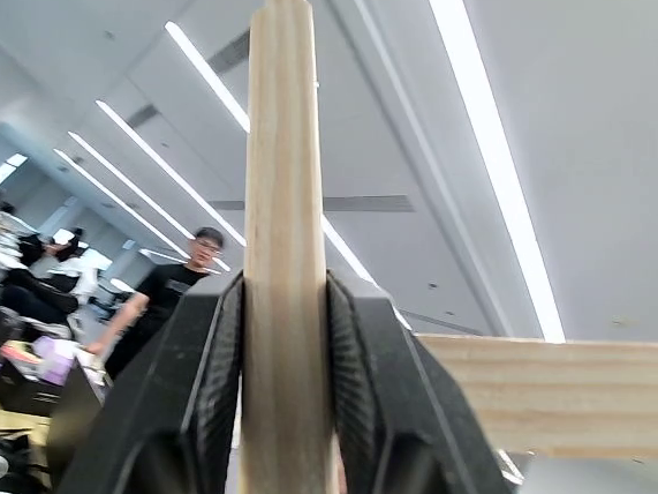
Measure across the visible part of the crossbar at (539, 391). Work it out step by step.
Real span: about 3.2 cm
Edge pixels: (537, 451), (541, 340)
Apparent span = sqrt((541 - 537)^2 + (451 - 340)^2) = 111 px
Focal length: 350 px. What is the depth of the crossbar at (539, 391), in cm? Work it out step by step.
Distance from the camera = focal length * real span / apparent span = 350 * 3.2 / 111 = 10.1 cm
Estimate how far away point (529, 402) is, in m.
0.103
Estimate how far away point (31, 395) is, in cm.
95.4
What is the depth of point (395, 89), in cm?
194.0
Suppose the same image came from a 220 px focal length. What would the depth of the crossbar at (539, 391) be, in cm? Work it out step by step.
Distance from the camera = focal length * real span / apparent span = 220 * 3.2 / 111 = 6.3 cm
